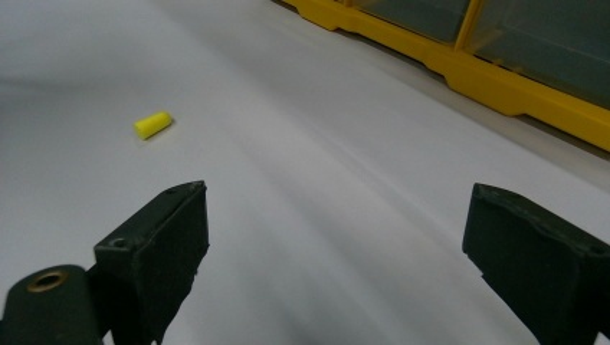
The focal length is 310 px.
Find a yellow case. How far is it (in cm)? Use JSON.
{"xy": [507, 91], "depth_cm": 21.9}
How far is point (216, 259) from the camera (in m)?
0.156
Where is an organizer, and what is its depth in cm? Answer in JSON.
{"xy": [517, 52], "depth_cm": 21.7}
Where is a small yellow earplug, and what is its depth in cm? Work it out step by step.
Position in the image: (147, 125)
Endpoints: (136, 132), (170, 116)
Span in the image = sqrt((170 - 136)^2 + (132 - 116)^2) = 38 px
True span: about 2.5 cm
Depth = focal length * true span / span in the image = 310 * 2.5 / 38 = 20.4 cm
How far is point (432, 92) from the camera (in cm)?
25.0
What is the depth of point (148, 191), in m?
0.186
